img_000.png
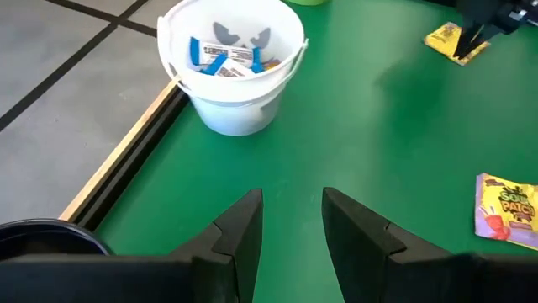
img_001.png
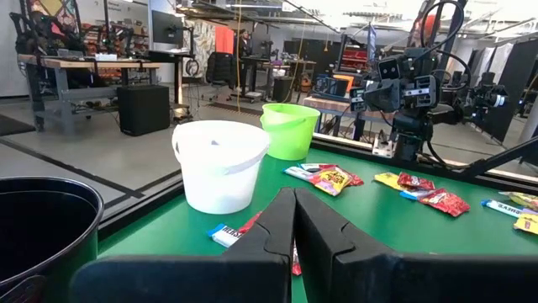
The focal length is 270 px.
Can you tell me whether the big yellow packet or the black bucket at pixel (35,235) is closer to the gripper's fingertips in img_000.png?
black bucket
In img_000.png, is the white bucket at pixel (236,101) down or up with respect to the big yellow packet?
up
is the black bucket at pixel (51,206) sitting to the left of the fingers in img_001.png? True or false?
True
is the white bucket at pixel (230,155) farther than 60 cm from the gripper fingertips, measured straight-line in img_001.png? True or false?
False
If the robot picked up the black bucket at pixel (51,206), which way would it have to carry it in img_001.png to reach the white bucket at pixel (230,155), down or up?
up
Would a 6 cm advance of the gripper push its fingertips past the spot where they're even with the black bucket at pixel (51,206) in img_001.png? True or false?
False
